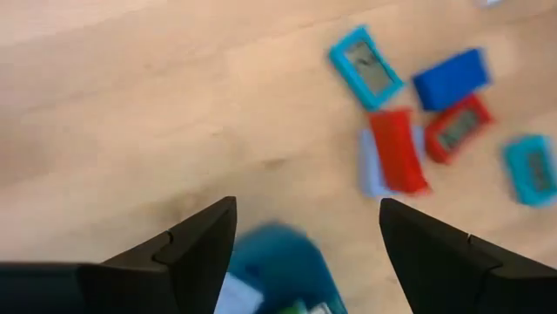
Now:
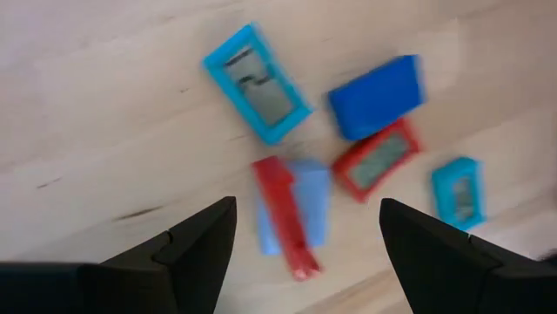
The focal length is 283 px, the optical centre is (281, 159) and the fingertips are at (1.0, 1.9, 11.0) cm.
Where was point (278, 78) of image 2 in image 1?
[381, 62]
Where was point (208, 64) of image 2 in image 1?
[332, 52]
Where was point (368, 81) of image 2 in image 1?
[446, 64]
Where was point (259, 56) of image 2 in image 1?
[368, 47]
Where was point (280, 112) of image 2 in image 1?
[381, 85]
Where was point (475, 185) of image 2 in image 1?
[547, 160]
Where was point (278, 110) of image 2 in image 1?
[380, 83]
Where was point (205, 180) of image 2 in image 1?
[322, 138]
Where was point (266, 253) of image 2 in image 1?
[373, 192]
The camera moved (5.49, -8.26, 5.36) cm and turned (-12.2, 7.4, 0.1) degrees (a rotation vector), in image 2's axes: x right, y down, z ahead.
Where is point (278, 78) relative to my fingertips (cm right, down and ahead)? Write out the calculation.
In image 1: (381, 62)
Lens distortion: small
With the camera's turn undone = (381, 62) rotated by (12.2, -7.4, -0.1) degrees = (349, -7)
Parallax in y = -7 - 78 = -85 px
Pixels from centre = -7 - 159 = -166 px
Depth = (focal length * move down - pixels from centre * move ahead) / parallax = (283 * (-8.26) - (-166) * 5.36) / (-85) = (-2337.58 - (-889.76)) / (-85) = -1447.82 / (-85) = 17.0 cm
Right of the camera = (x - centre x) * depth / focal length = (278 - 281) * 17.0 / 283 = -0.2 cm
Down from the camera = (y - centre y) * depth / focal length = (78 - 159) * 17.0 / 283 = -4.9 cm
From the fingertips = (right, down, depth) - fingertips = (-0.2, -4.9, 17.0) - (1.0, 1.9, 11.0) = (-1.2, -6.8, 6.0) cm
Between the fingers? no
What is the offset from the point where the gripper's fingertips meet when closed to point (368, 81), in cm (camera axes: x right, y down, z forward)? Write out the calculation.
In image 1: (446, 64)
Lens distortion: small
With the camera's turn undone = (446, 64) rotated by (12.2, -7.4, -0.1) degrees = (413, 0)
Parallax in y = 0 - 81 = -81 px
Pixels from centre = 0 - 159 = -159 px
Depth = (focal length * move down - pixels from centre * move ahead) / parallax = (283 * (-8.26) - (-159) * 5.36) / (-81) = (-2337.58 - (-852.24)) / (-81) = -1485.34 / (-81) = 18.3 cm
Right of the camera = (x - centre x) * depth / focal length = (368 - 281) * 18.3 / 283 = 5.6 cm
Down from the camera = (y - centre y) * depth / focal length = (81 - 159) * 18.3 / 283 = -5.0 cm
From the fingertips = (right, down, depth) - fingertips = (5.6, -5.0, 18.3) - (1.0, 1.9, 11.0) = (4.6, -6.9, 7.3) cm
Between the fingers? no
